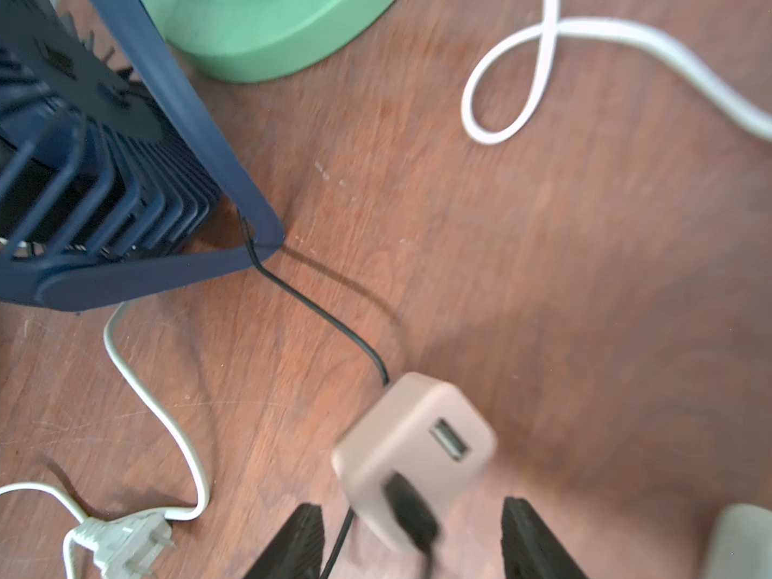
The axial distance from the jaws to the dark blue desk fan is 2.8 inches.
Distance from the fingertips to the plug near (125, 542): 6.4 inches.
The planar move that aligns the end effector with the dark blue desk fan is 4.7 inches left and 3.0 inches up.
